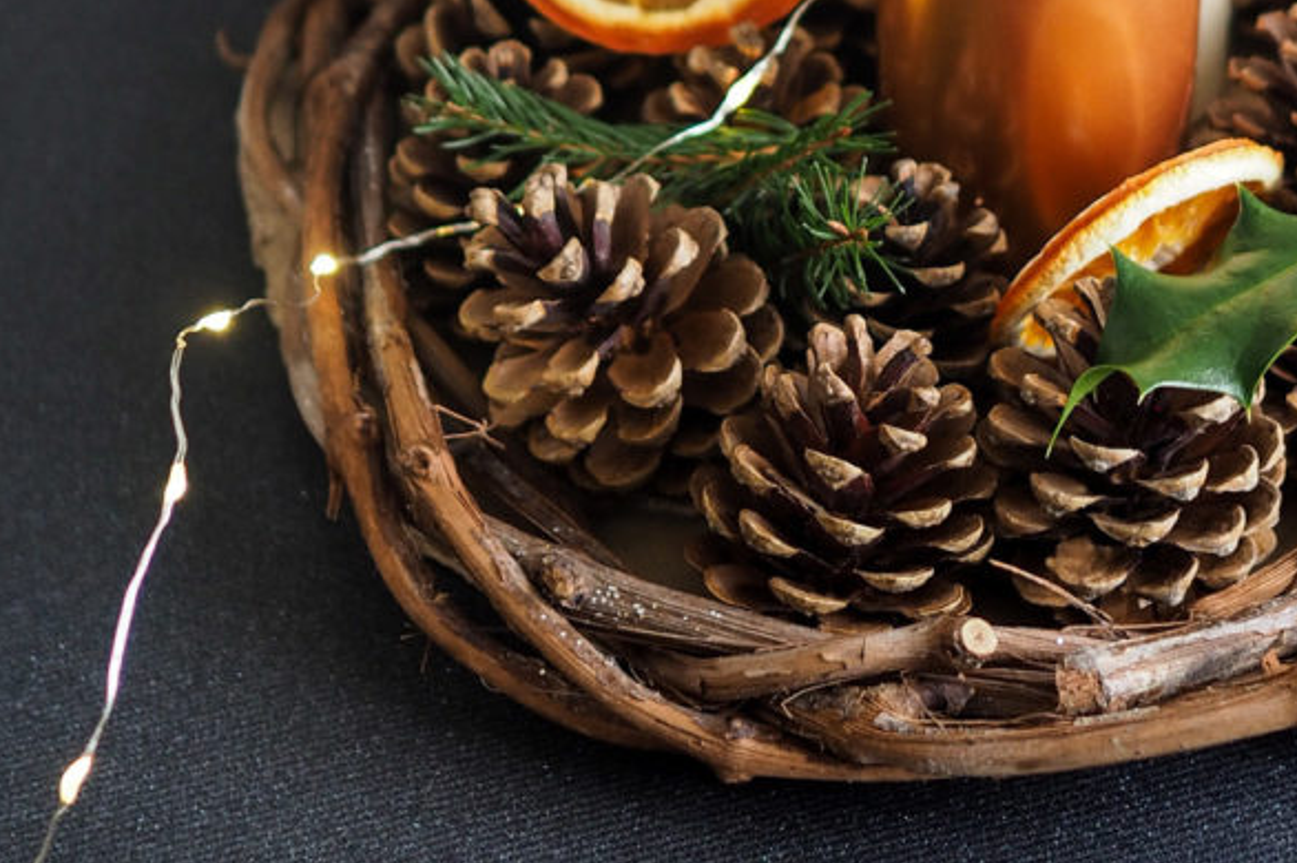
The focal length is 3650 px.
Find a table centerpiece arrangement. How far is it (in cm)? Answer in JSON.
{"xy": [1021, 293], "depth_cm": 73.4}
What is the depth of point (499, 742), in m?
0.731
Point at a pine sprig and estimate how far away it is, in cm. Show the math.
Location: (709, 169)
Edge pixels: (428, 96), (884, 222)
Apparent size = √((884 − 428)² + (222 − 96)²) = 473 px
True size ≈ 10.0 cm
Depth = focal length × true size ÷ apparent size = 3650 × 10.0 ÷ 473 = 77.2 cm
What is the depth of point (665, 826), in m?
0.716
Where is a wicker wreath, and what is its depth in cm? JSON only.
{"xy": [981, 682], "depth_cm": 68.8}
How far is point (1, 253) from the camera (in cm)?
85.3
